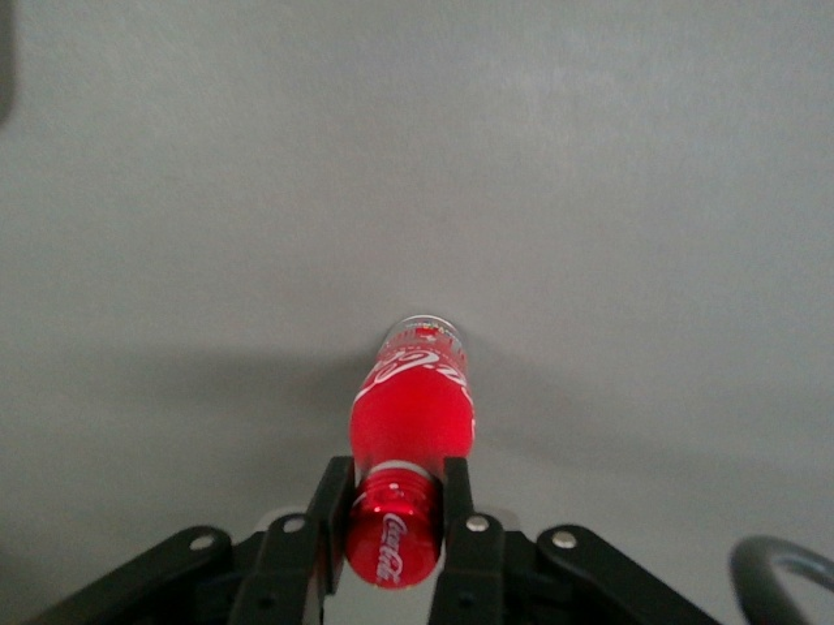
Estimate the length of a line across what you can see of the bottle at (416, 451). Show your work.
Physical size ≈ 3.7 cm
Edge pixels: (352, 449), (467, 454)
Size in pixels = √((467 − 352)² + (454 − 449)²) = 115 px
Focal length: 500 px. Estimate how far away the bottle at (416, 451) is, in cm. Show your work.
Depth = focal length × physical size ÷ size in pixels = 500 × 3.7 ÷ 115 = 16.1 cm
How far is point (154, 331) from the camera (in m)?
0.311
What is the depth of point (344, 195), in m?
0.294
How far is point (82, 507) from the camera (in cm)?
33.4
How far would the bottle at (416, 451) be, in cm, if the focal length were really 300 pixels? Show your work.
Depth = focal length × physical size ÷ size in pixels = 300 × 3.7 ÷ 115 = 9.7 cm
